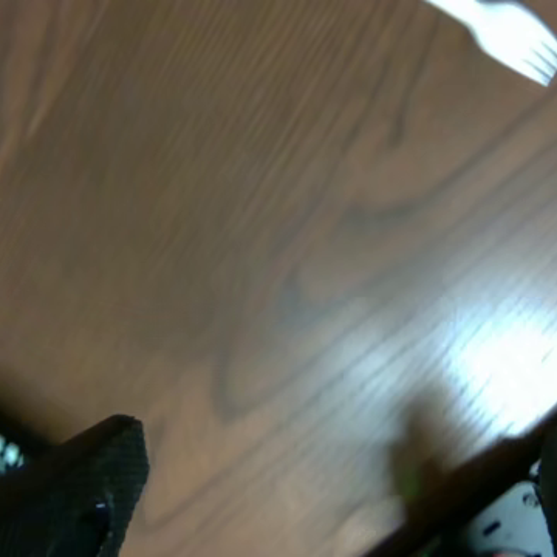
Query: Tell me how far into the scene the white plastic fork seen at [517, 39] sits, measured from the camera. Answer in cm.
Result: Around 27.2 centimeters.
Query: How far must the end effector travel sideways and vertically to aim directly at the white plastic fork seen at [517, 39] in cm?
Result: Right by 9.6 centimeters, up by 7.6 centimeters.
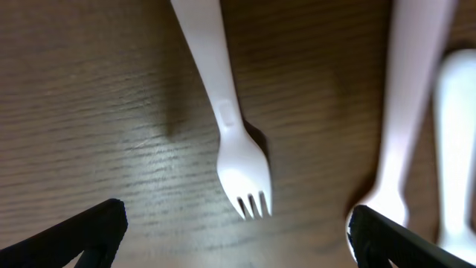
Query: Tell me how far into the scene the white spoon seen at [455, 94] sits, measured from the camera. Answer in cm.
Result: Around 12.1 centimeters.
Query: How far must the end effector travel sideways and vertically to aim directly at the white spoon seen at [455, 94] in cm?
Result: Right by 11.1 centimeters, up by 3.9 centimeters.
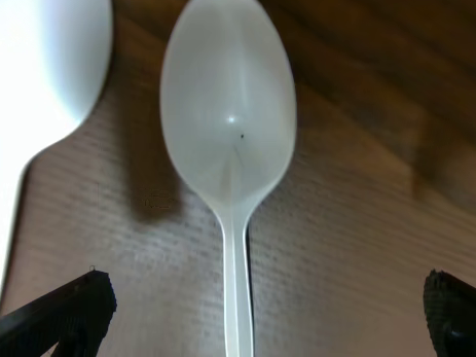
Query: Tell me how far into the scene the white spoon seen at [34, 44] sits, measured from the camera. Answer in cm.
Result: Around 9.6 centimeters.
Query: How far must the end effector travel sideways and vertically to aim directly at the white spoon seen at [34, 44] in cm?
Result: Left by 6.6 centimeters, up by 6.3 centimeters.
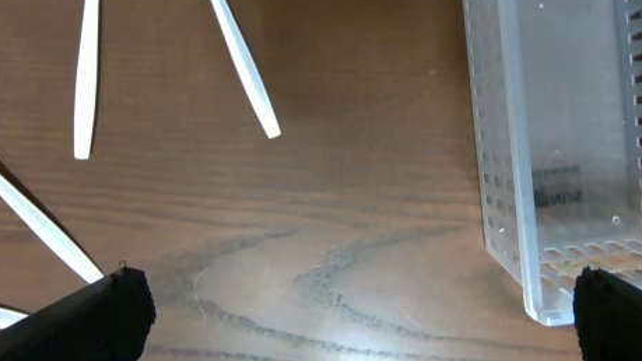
Query: Tell me how far into the scene the white basket seen at [625, 130] sits, measured from the camera. Answer in cm.
Result: Around 30.3 centimeters.
